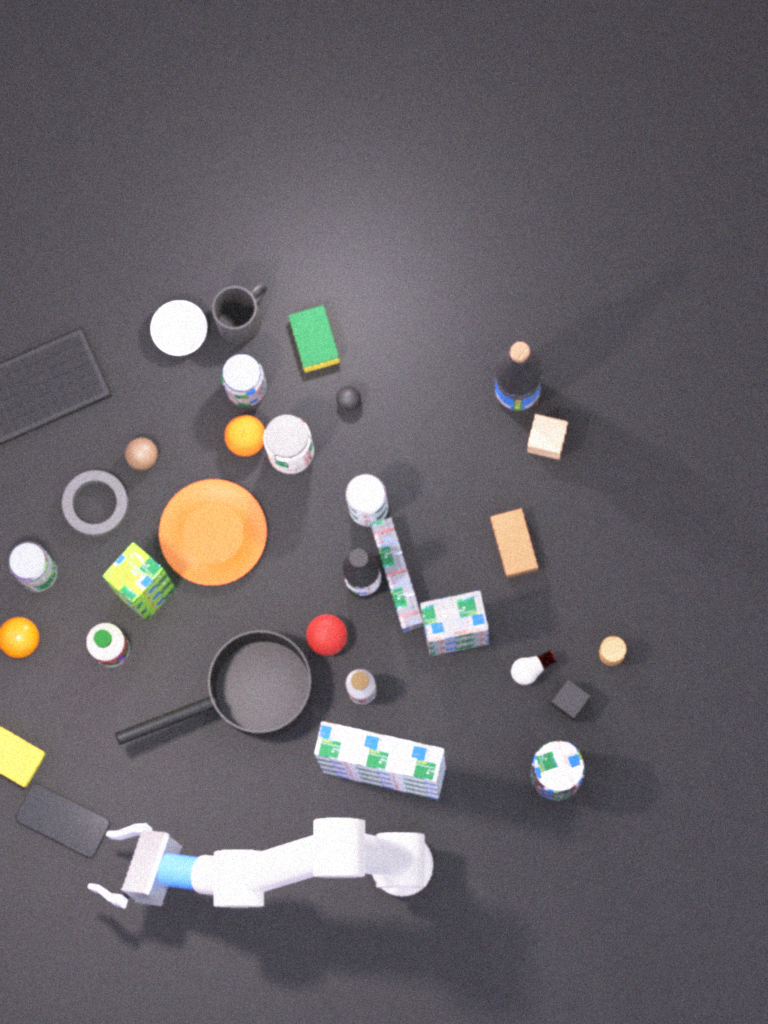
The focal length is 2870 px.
the box near [455, 623] distance from viewpoint (centimetres)	466
the bottle near [361, 686] distance to camera (centimetres)	469
distance from camera to the cube near [570, 700] (centimetres)	475
the can near [32, 566] distance from lens (centimetres)	475
direct distance the cube near [570, 700]–the bottle near [361, 686] (centimetres)	35
